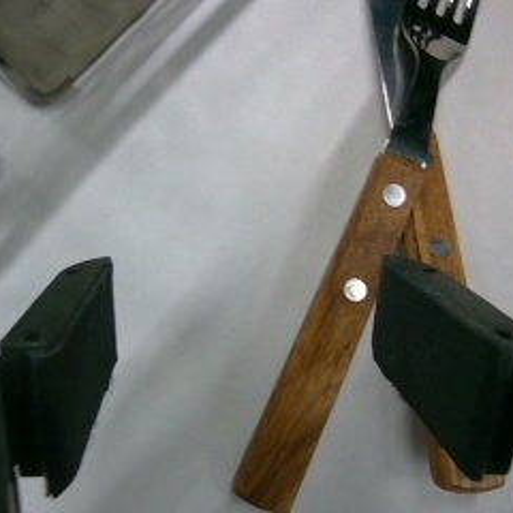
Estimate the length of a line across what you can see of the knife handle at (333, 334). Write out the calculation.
True span: about 1.5 cm
Endpoints: (303, 321), (356, 344)
Apparent span = sqrt((356 - 303)^2 + (344 - 321)^2) = 58 px
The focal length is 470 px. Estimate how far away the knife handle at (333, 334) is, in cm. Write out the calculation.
Distance from the camera = focal length * true span / apparent span = 470 * 1.5 / 58 = 12.2 cm
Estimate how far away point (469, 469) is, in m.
0.071
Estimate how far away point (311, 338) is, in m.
0.120
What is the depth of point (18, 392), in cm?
6.5
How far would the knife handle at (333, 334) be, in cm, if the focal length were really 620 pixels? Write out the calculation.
Distance from the camera = focal length * true span / apparent span = 620 * 1.5 / 58 = 16.0 cm
